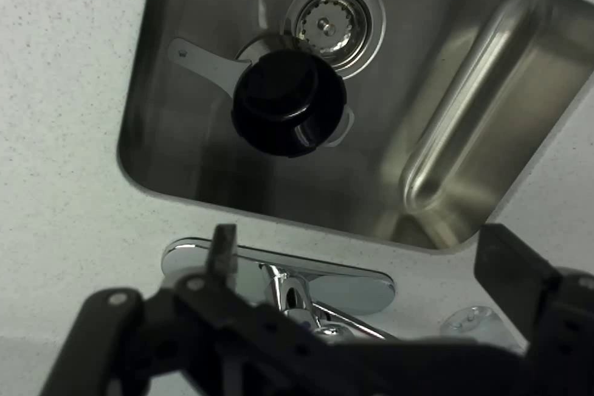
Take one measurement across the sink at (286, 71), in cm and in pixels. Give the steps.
Actual span ≈ 38.6 cm
Edge pixels: (137, 42), (560, 127)
Apparent span = √((560 − 137)² + (127 − 42)²) = 431 px
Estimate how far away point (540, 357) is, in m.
0.08
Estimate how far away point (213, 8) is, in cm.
46.8
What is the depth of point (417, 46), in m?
0.52
